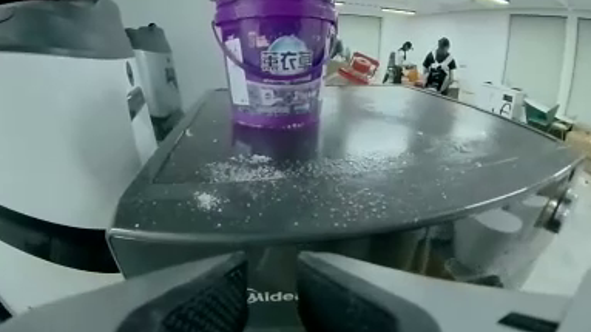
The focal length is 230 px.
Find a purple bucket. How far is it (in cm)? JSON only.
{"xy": [273, 28], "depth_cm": 24.8}
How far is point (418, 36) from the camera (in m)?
5.026
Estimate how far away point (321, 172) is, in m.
0.192
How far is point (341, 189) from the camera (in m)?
0.168
